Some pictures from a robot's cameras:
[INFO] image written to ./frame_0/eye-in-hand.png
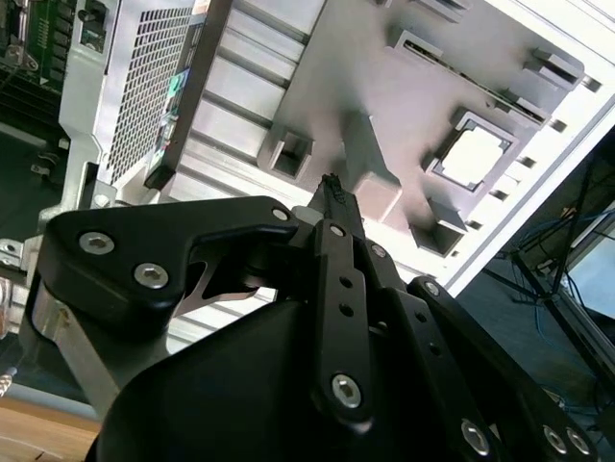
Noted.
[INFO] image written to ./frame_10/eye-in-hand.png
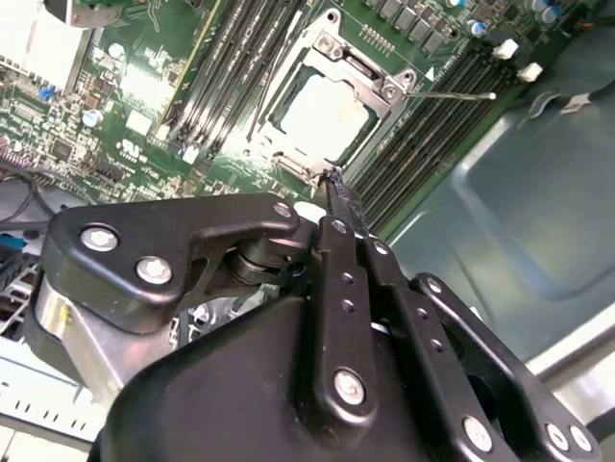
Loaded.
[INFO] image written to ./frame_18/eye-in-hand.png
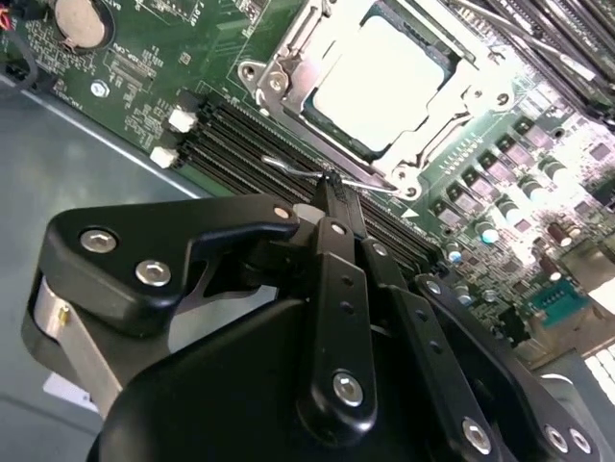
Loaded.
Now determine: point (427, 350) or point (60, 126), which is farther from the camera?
point (60, 126)
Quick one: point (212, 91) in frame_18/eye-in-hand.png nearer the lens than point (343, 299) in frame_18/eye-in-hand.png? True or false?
false
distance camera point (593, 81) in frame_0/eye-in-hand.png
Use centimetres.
32.4 cm
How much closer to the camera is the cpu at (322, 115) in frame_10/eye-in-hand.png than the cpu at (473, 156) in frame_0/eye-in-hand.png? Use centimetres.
10.9 cm
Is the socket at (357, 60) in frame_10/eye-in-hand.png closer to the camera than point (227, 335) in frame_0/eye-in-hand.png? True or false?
false
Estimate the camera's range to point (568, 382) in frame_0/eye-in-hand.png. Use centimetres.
180.2 cm
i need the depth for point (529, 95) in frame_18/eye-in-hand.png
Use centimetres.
16.2 cm
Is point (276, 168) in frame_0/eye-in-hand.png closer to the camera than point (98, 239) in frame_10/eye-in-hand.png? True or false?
false
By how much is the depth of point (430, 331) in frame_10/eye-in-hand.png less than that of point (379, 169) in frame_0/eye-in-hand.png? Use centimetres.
13.9 cm
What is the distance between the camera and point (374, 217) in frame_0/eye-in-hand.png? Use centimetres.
23.4 cm
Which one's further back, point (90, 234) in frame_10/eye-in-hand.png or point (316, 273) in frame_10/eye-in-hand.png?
point (316, 273) in frame_10/eye-in-hand.png
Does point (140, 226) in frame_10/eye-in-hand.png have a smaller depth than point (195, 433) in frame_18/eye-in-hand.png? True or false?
false
